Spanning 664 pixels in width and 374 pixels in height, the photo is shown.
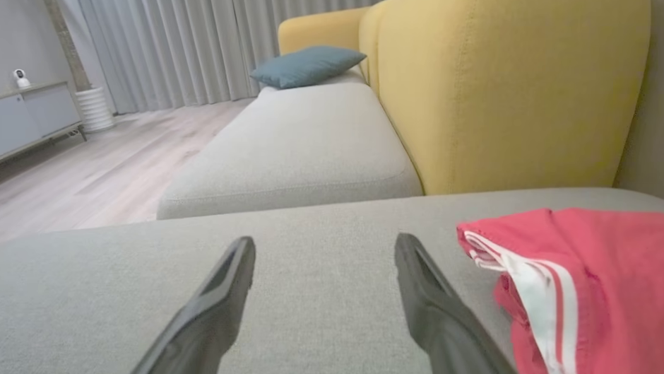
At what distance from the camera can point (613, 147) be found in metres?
0.58

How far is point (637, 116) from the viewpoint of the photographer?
22.39 inches

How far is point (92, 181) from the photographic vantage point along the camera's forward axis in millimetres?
1937

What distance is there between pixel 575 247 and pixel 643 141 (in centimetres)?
46.6

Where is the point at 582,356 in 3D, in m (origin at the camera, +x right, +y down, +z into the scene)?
(0.143, 0.096, 0.191)

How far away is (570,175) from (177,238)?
0.63m

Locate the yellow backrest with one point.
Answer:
[502,76]

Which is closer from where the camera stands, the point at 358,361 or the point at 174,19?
the point at 358,361

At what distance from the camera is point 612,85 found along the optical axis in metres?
0.54

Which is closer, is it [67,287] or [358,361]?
[358,361]

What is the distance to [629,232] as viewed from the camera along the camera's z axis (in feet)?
0.85

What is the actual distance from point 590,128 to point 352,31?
243.4 cm

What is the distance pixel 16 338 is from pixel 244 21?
3.80m

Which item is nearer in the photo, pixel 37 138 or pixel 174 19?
pixel 37 138

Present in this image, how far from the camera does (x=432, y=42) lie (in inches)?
24.89

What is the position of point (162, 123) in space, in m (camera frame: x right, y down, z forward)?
(-1.568, -0.586, 3.210)

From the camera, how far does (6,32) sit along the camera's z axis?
2.63 meters

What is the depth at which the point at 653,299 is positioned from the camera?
20.0 centimetres
